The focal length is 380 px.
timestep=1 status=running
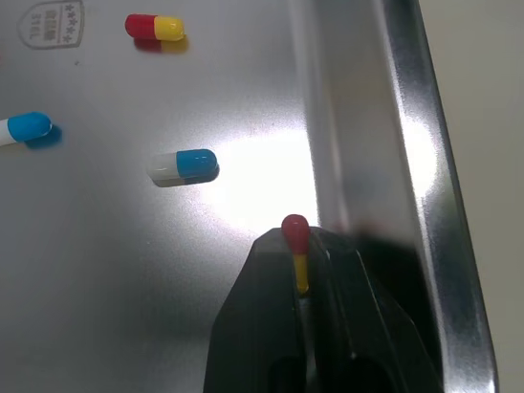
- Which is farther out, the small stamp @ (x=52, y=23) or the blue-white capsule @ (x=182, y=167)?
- That would be the small stamp.
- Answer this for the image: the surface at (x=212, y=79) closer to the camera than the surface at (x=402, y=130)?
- no
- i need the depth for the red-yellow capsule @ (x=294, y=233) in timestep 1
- 0.099 m from the camera.
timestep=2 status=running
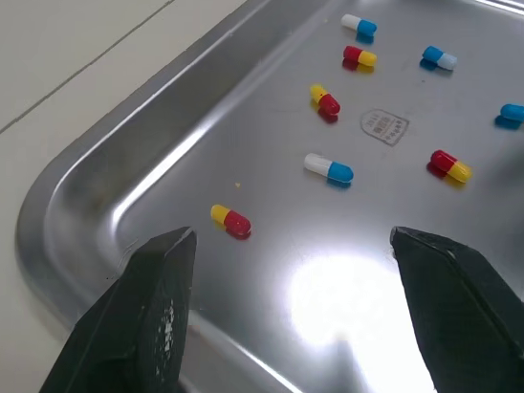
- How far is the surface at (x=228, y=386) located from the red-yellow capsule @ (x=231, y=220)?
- Just about 0.066 m.
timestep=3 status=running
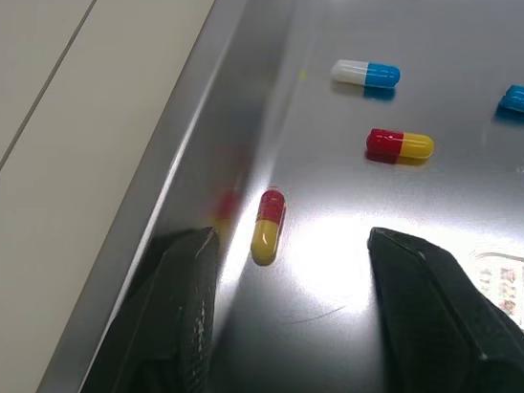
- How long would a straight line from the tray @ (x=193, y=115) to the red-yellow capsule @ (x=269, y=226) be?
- Roughly 0.037 m in a straight line.
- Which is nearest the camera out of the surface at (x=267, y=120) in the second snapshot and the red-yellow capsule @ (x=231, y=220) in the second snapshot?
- The red-yellow capsule @ (x=231, y=220) in the second snapshot is closer.
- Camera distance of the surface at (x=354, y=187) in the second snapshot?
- Depth: 0.171 m.
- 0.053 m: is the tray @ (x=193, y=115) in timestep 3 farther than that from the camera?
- yes
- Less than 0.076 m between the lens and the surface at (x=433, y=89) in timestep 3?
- no
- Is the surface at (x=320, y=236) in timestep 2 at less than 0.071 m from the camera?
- no
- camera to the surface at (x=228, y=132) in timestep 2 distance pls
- The camera is 0.193 m from the surface at (x=228, y=132) in timestep 2.
